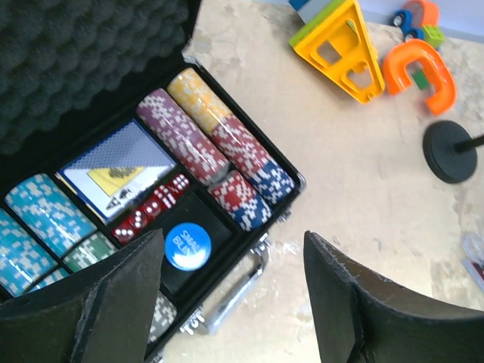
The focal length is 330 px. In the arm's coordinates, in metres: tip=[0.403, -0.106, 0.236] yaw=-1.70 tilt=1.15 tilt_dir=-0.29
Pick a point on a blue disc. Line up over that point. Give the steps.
Blue disc: at (187, 246)
Spot straight below the gripper: (171, 261)
Gap right in the picture ≈ 0.014 m
Gap up in the picture ≈ 0.014 m
Picture right, in the arm's axes = (cos(yaw), sin(yaw)) = (cos(-1.70), sin(-1.70)) = (-0.129, -0.992)
Picture up, in the arm's axes = (-sin(yaw), cos(yaw)) = (0.992, -0.129)
Move = gap right · picture right + gap up · picture up = 0.014 · (-0.129, -0.992) + 0.014 · (0.992, -0.129) = (0.012, -0.016) m
Target = tip + move = (0.403, -0.106) + (0.012, -0.016) = (0.415, -0.122) m
Distance to move = √(0.012² + (-0.016)²) = 0.02000 m
Lined up before moving (within 0.02 m)? 0.02000 ≥ 0.02, so no
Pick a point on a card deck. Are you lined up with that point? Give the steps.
Card deck: at (118, 170)
Spot straight below the gripper: (171, 261)
Gap right in the picture ≈ -0.061 m
Gap up in the picture ≈ 0.083 m
Picture right, in the arm's axes = (cos(yaw), sin(yaw)) = (cos(-1.70), sin(-1.70)) = (-0.129, -0.992)
Picture up, in the arm's axes = (-sin(yaw), cos(yaw)) = (0.992, -0.129)
Move = gap right · picture right + gap up · picture up = -0.061 · (-0.129, -0.992) + 0.083 · (0.992, -0.129) = (0.090, 0.050) m
Target = tip + move = (0.403, -0.106) + (0.090, 0.050) = (0.493, -0.056) m
Distance to move = √(0.090² + 0.050²) = 0.103 m
Lined up (within 0.02 m)? 0.103 ≥ 0.02, so no
